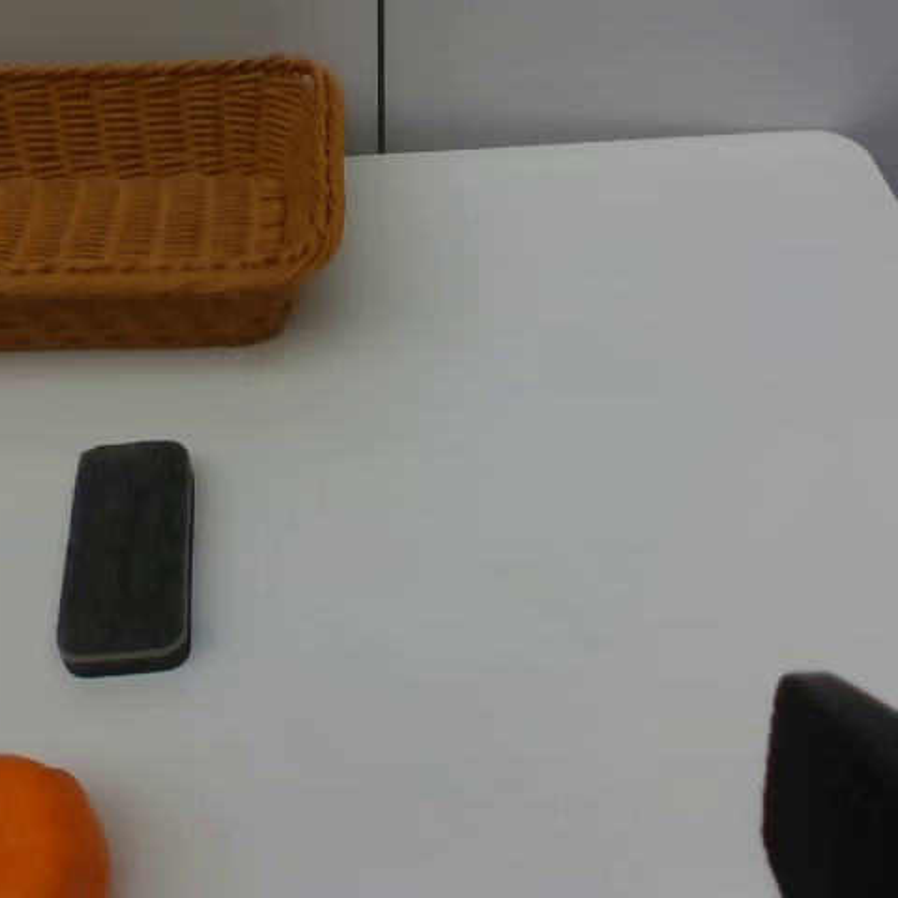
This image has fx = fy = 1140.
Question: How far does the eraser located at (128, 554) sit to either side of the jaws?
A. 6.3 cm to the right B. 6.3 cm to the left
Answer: B

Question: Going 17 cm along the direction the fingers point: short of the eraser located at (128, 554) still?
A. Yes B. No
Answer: A

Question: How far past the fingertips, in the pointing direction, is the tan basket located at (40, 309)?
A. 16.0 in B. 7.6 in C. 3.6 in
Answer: A

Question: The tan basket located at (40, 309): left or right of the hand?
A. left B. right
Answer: A

